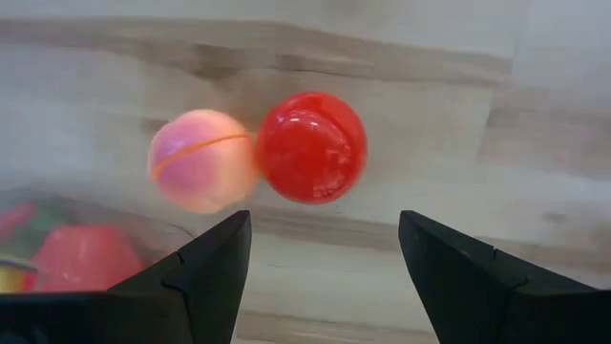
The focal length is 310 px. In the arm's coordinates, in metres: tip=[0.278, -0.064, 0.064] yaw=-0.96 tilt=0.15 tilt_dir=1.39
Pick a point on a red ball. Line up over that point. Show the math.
Red ball: at (312, 138)
Going straight down, the gripper lands at: (335, 192)
Gap right in the picture ≈ -0.010 m
Gap up in the picture ≈ 0.025 m
Picture right, in the arm's axes = (cos(yaw), sin(yaw)) = (cos(-0.96), sin(-0.96)) = (0.574, -0.819)
Picture up, in the arm's axes = (-sin(yaw), cos(yaw)) = (0.819, 0.574)
Move = gap right * picture right + gap up * picture up = -0.010 * (0.574, -0.819) + 0.025 * (0.819, 0.574) = (0.015, 0.023) m
Target = tip + move = (0.278, -0.064) + (0.015, 0.023) = (0.293, -0.041) m
Length of the move = sqrt(0.015^2 + 0.023^2) = 0.027 m
Already lined up (within 0.02 m)? 0.027 >= 0.02, so no
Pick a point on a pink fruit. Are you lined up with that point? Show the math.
Pink fruit: at (202, 167)
Going straight down, the gripper lands at: (335, 192)
Gap right in the picture ≈ -0.060 m
Gap up in the picture ≈ 0.012 m
Picture right, in the arm's axes = (cos(yaw), sin(yaw)) = (cos(-0.96), sin(-0.96)) = (0.574, -0.819)
Picture up, in the arm's axes = (-sin(yaw), cos(yaw)) = (0.819, 0.574)
Move = gap right * picture right + gap up * picture up = -0.060 * (0.574, -0.819) + 0.012 * (0.819, 0.574) = (-0.025, 0.056) m
Target = tip + move = (0.278, -0.064) + (-0.025, 0.056) = (0.253, -0.008) m
Length of the move = sqrt((-0.025)^2 + 0.056^2) = 0.061 m
Lined up (within 0.02 m)? 0.061 >= 0.02, so no
